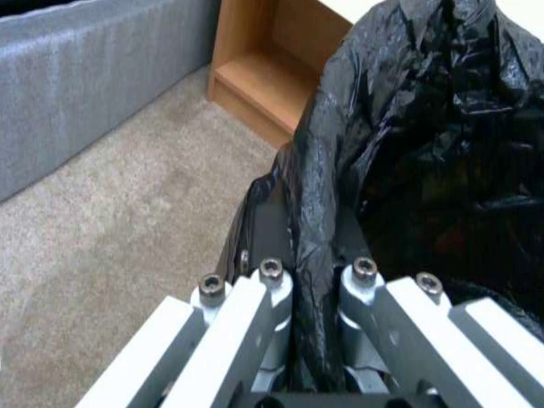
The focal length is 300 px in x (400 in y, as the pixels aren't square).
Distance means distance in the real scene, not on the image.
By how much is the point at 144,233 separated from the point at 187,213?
8.1 cm

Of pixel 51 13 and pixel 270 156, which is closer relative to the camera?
pixel 51 13

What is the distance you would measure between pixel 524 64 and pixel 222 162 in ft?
1.748

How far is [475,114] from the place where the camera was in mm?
172

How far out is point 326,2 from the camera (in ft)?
1.715

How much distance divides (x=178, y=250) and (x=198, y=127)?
0.855ft

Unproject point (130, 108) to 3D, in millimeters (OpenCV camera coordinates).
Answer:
(-285, -144, 592)

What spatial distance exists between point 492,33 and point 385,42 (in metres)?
0.067

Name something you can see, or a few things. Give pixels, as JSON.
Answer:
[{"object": "bag", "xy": [311, 272]}]

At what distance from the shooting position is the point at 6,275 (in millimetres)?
382

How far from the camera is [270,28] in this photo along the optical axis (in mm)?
870

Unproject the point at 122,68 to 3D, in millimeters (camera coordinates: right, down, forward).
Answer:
(-268, -182, 524)

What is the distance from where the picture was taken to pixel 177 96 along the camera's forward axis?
0.704 metres

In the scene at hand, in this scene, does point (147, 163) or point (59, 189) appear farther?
point (147, 163)

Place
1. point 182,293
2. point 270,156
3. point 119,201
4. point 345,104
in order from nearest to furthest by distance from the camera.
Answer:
1. point 345,104
2. point 182,293
3. point 119,201
4. point 270,156

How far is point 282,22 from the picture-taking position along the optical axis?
0.874 metres

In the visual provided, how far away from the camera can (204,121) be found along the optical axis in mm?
688

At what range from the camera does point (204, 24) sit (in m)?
0.707
